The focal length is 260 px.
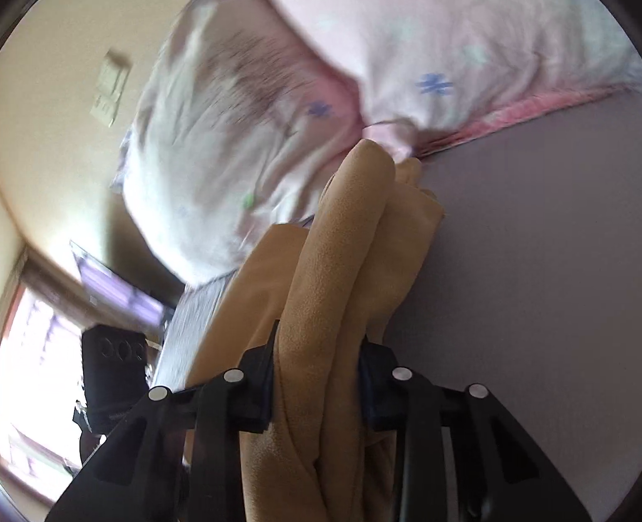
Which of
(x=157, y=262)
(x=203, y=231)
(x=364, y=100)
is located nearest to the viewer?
(x=364, y=100)

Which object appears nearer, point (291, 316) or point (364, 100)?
point (291, 316)

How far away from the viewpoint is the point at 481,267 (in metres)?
0.136

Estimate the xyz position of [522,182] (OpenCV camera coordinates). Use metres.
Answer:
(0.144, -0.056, 0.135)

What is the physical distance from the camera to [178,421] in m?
0.062

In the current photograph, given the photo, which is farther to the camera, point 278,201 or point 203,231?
point 203,231

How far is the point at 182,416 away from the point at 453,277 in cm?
16.1

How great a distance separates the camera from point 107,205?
1.994 ft

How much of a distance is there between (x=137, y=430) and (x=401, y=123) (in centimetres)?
26.0

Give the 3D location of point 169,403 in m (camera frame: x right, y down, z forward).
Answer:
(-0.049, 0.047, 0.064)

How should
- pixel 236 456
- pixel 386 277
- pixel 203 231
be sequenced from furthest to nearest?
1. pixel 203 231
2. pixel 386 277
3. pixel 236 456

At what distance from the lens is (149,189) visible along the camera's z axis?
1.027 feet

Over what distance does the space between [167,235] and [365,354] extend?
392mm

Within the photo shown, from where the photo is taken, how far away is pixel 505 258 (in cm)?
12.6

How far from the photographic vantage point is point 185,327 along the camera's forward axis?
48.4 centimetres

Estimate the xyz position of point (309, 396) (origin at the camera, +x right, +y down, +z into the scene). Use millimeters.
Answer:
(-4, 46, 78)

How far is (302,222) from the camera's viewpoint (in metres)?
0.296

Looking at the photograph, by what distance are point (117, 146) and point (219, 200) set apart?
0.441m

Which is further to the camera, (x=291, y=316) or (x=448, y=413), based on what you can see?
(x=291, y=316)

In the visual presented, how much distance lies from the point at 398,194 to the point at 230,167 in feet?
0.686

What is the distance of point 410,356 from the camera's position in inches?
5.62

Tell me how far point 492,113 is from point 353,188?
0.181 metres

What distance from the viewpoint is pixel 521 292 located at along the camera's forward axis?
10.9 cm
